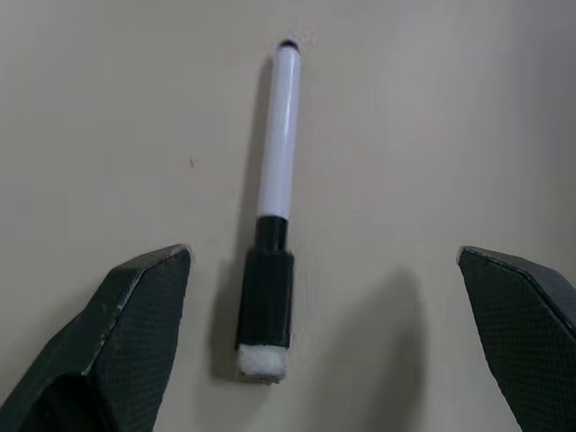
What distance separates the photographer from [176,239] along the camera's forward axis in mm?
103

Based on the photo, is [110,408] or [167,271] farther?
[167,271]

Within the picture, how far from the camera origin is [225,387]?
8.9cm

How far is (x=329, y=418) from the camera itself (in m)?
0.090

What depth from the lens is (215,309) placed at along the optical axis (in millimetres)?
97

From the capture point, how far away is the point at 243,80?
12.8cm

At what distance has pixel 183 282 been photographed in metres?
0.096

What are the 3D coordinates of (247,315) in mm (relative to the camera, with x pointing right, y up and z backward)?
(-10, -24, -93)

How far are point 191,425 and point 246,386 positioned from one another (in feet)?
0.048

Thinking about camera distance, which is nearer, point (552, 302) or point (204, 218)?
point (552, 302)

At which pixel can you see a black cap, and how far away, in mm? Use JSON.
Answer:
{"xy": [273, 219], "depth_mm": 104}

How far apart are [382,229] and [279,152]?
3.8 centimetres

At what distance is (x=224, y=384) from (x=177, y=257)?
0.032m

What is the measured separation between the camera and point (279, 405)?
90 millimetres

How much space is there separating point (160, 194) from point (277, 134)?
0.125 feet

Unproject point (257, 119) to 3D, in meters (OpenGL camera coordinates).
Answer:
(-0.009, 0.030, -0.123)

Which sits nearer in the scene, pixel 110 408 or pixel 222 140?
pixel 110 408

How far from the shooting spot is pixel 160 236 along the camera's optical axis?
0.103 metres
